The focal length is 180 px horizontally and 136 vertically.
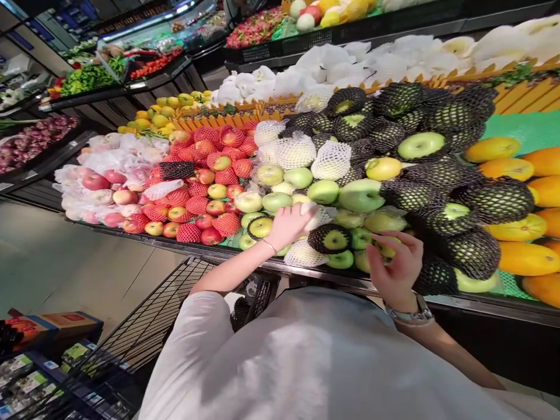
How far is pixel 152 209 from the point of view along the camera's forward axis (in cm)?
59.7

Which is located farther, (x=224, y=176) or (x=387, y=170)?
(x=224, y=176)

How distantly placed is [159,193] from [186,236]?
0.197 metres

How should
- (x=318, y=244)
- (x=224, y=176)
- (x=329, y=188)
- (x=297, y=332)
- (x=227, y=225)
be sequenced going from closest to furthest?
(x=297, y=332) → (x=318, y=244) → (x=329, y=188) → (x=227, y=225) → (x=224, y=176)

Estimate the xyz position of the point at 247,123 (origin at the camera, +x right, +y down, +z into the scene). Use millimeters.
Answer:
(-125, -430, 685)

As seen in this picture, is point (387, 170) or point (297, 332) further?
point (387, 170)

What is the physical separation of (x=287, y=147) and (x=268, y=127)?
0.531 feet

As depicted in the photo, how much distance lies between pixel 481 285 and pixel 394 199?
0.273 metres

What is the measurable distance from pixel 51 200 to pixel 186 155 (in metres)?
2.251

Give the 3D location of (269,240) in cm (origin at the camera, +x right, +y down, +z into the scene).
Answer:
(-2.4, 8.5, 38.8)

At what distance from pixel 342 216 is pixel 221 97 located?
81.6 cm

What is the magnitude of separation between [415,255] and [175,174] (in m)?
0.674

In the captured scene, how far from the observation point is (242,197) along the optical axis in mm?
496

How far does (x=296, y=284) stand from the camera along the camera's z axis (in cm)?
133.4

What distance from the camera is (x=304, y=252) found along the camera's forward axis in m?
0.460

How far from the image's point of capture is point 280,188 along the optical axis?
0.560 metres

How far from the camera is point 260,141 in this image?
581 mm

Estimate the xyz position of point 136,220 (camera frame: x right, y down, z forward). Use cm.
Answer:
(-50.2, 4.9, 57.3)

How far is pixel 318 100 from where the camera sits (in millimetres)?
544

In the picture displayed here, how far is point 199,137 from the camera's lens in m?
0.655

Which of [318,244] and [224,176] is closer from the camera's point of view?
[318,244]

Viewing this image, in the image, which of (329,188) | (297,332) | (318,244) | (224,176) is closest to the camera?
(297,332)

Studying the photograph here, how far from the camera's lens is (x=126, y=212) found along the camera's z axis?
64.8 cm
